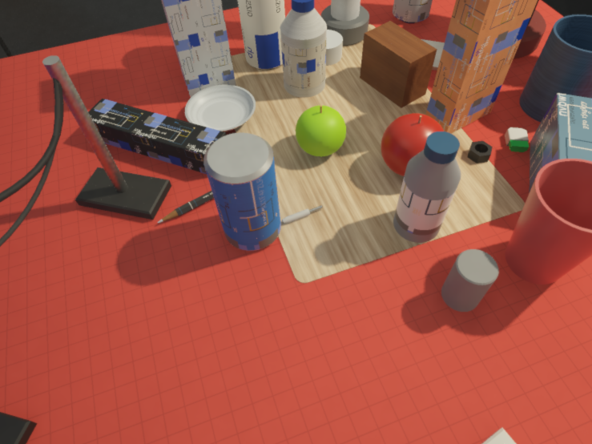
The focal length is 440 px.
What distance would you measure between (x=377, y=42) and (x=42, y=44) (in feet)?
7.27

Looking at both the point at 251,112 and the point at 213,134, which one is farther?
the point at 251,112

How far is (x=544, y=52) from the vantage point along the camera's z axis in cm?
55.7

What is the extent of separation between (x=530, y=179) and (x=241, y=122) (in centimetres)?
38.0

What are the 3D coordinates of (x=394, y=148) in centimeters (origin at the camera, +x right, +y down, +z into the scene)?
(11.4, -8.5, 50.5)

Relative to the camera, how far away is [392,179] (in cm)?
54.7

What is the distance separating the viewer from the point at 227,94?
64.1 cm

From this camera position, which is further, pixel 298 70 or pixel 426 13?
pixel 426 13

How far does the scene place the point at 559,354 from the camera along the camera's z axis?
1.350 feet

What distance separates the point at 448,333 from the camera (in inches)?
16.85

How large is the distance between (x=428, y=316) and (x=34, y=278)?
0.42 metres

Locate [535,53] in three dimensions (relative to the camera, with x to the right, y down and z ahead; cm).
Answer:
(37.9, -26.7, 69.2)

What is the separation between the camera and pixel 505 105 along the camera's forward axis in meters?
0.62

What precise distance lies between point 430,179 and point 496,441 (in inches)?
9.16

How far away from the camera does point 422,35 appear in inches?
28.76

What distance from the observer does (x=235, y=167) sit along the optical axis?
15.78 inches

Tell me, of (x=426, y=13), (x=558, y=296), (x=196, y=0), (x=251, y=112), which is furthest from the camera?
(x=426, y=13)

